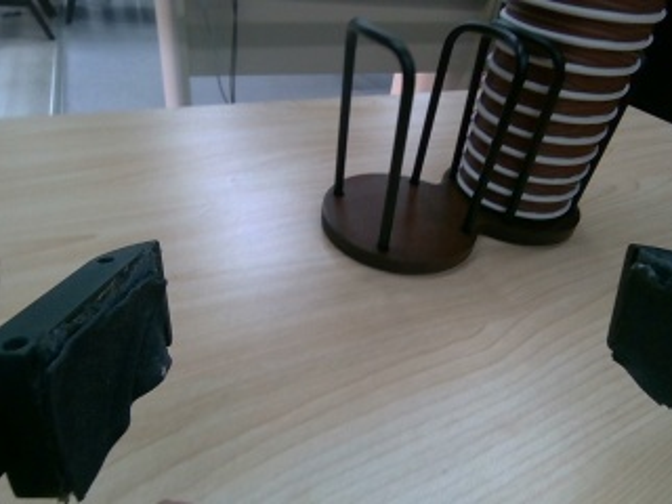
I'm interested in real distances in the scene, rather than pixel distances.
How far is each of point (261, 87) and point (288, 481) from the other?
7.263ft

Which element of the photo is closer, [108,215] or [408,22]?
[108,215]

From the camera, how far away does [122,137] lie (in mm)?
384

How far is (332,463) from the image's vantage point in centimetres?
18.2

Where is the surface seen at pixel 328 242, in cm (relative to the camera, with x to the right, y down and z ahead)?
(-0.5, -0.6, 29.9)

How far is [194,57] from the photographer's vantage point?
1428mm

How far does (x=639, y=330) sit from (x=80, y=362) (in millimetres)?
94

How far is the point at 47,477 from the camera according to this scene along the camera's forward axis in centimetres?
6.1

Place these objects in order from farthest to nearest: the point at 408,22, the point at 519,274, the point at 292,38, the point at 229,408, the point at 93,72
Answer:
the point at 93,72, the point at 408,22, the point at 292,38, the point at 519,274, the point at 229,408

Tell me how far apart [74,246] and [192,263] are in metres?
0.070

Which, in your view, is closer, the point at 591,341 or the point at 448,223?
the point at 591,341

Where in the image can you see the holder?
(400, 215)

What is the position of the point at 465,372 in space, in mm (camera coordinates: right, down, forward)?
(64, 60, 225)

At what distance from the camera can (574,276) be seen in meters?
0.298

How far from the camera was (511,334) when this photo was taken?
25.0 cm

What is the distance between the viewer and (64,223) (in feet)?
0.935

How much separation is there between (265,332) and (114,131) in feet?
0.866

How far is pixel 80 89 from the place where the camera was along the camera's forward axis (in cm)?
211.9
